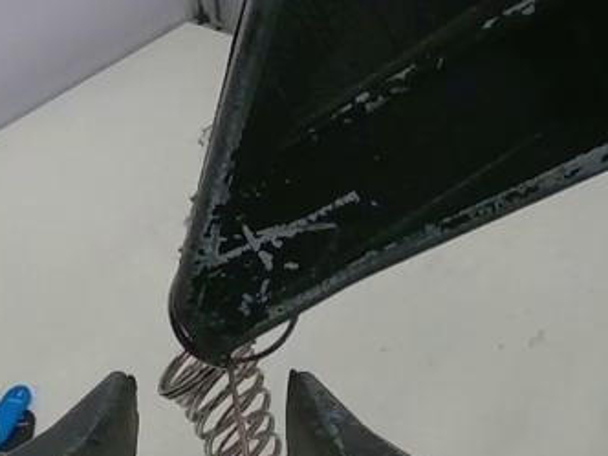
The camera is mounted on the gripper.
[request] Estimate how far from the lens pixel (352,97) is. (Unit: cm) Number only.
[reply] 10.9
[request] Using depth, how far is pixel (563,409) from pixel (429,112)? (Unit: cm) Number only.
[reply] 38.1
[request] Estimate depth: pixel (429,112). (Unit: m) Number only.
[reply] 0.110
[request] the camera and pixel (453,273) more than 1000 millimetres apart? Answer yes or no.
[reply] No
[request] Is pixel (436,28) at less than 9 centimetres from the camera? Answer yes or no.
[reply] No
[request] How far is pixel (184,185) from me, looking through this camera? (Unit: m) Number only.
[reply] 0.621
